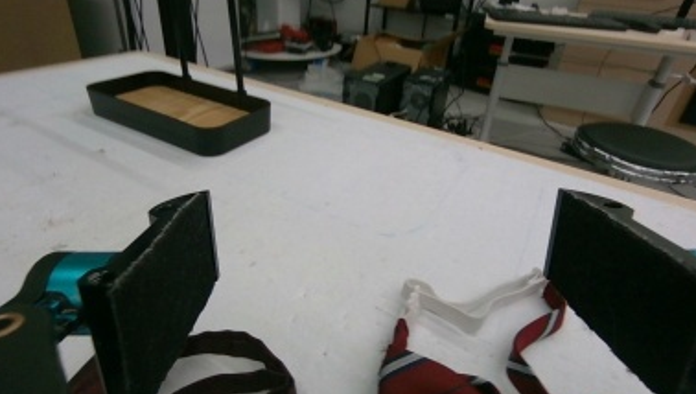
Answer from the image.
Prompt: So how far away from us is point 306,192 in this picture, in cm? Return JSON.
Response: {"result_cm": 33.5}

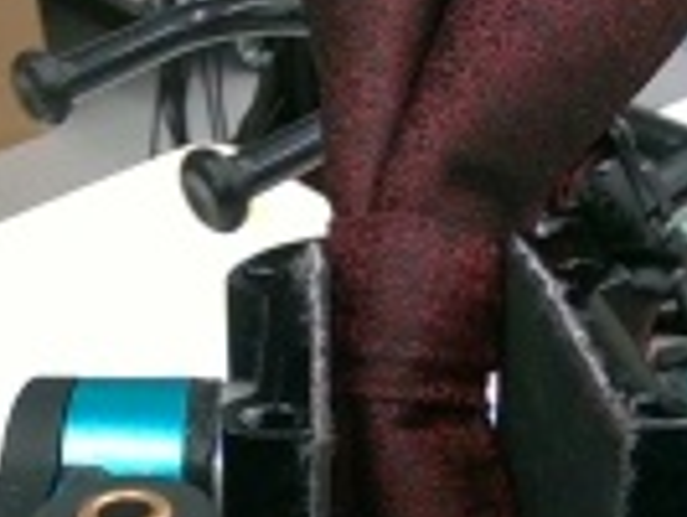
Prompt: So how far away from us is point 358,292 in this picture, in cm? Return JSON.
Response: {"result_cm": 10.4}

